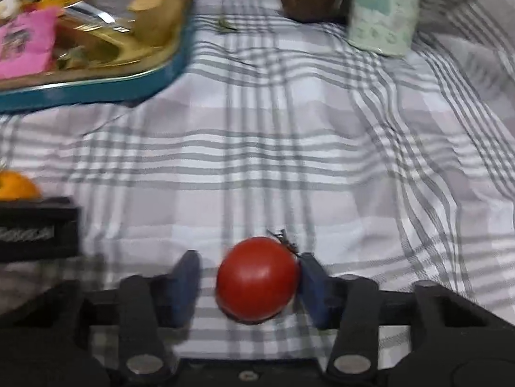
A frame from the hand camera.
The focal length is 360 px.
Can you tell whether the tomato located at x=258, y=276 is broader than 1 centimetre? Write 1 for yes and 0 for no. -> 1
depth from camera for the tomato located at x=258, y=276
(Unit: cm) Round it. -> 13
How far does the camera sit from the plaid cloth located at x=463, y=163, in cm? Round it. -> 22
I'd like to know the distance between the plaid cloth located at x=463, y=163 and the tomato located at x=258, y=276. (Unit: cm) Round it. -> 18
